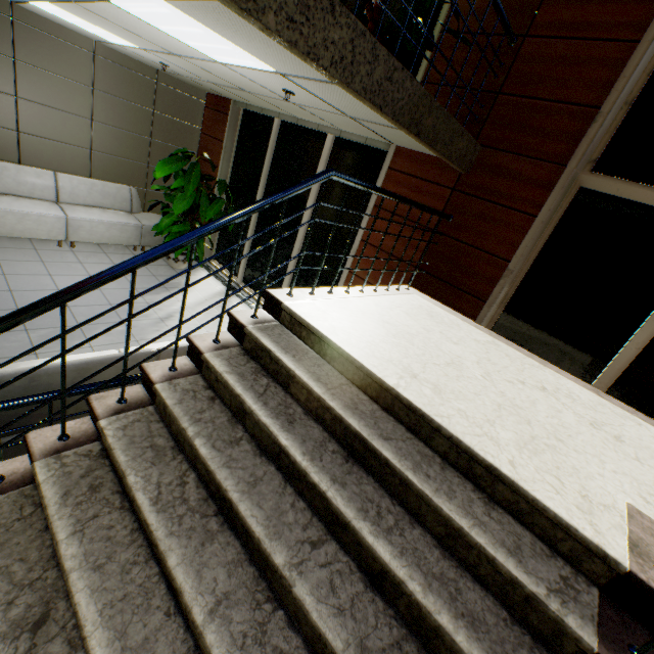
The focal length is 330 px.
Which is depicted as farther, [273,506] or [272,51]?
[272,51]

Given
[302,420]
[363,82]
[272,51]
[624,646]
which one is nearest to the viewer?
[624,646]

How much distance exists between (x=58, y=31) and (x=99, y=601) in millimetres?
7561

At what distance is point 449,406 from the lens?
196 centimetres

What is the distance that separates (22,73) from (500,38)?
6769 millimetres

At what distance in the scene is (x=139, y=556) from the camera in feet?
5.06

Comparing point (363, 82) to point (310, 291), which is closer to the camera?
point (363, 82)

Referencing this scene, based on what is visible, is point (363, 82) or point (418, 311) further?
point (418, 311)

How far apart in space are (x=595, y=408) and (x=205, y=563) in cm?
309

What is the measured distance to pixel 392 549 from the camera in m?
1.43

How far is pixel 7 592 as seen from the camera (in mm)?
1421

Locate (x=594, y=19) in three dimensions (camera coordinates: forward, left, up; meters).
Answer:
(2.94, -2.40, 2.76)

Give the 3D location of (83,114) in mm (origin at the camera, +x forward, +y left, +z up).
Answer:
(5762, 4294, 3736)

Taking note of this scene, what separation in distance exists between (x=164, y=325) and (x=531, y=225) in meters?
4.84

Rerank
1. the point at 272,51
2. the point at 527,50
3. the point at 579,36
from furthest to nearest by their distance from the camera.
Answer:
the point at 527,50 → the point at 579,36 → the point at 272,51

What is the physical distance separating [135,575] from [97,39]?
7188 millimetres

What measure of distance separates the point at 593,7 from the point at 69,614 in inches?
221

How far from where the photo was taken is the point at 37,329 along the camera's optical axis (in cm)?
386

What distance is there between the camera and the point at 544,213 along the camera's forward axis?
3.32 metres

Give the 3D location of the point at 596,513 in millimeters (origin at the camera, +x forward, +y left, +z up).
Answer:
(1542, -1270, -879)

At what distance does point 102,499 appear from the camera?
5.59 ft

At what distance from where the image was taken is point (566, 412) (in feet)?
8.09

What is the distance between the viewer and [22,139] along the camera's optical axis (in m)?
5.41
